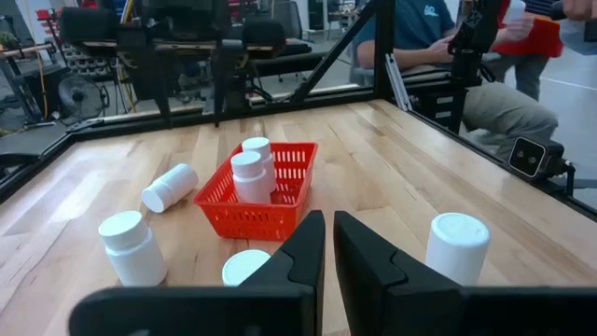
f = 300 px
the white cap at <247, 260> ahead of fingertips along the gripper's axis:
78 millimeters
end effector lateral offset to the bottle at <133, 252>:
left by 160 millimeters
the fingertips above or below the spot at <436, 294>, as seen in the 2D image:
above
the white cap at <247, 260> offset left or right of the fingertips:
left by 47 millimeters
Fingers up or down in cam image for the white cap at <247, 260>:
down
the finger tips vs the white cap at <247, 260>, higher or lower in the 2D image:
higher
